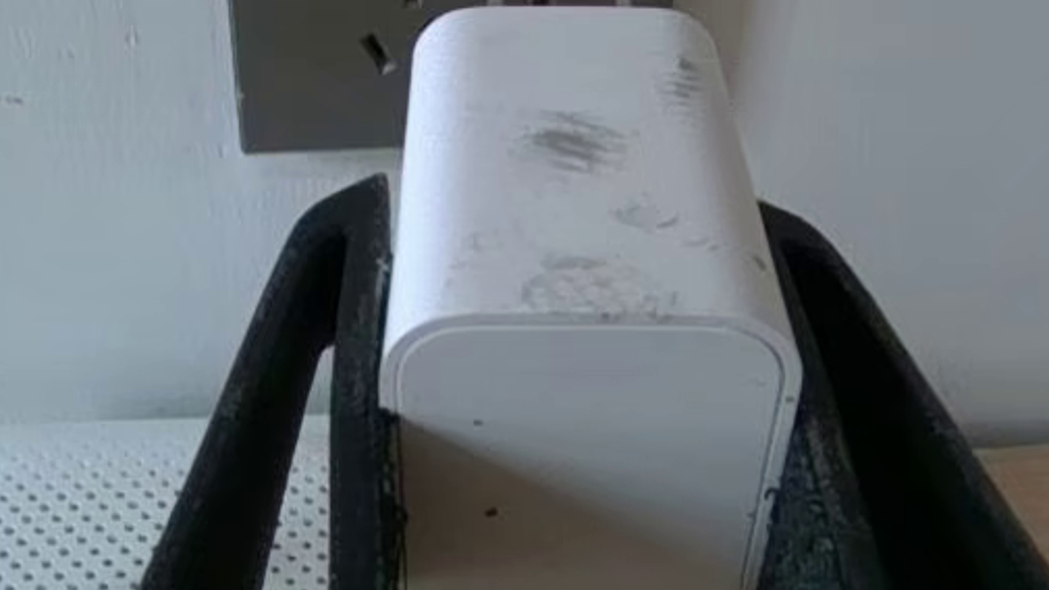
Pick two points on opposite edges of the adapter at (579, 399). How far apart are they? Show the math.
Physical span ≈ 3.0 cm
Opposite edges: (381, 399), (796, 399)
Span in pixels = 796 - 381 = 415 px
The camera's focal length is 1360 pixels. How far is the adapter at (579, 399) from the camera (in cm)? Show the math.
Depth = focal length * physical span / span in pixels = 1360 * 3.0 / 415 = 9.8 cm
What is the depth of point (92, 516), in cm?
28.9
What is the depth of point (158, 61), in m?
0.269
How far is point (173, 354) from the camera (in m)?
0.316
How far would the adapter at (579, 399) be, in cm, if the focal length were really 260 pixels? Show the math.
Depth = focal length * physical span / span in pixels = 260 * 3.0 / 415 = 1.9 cm
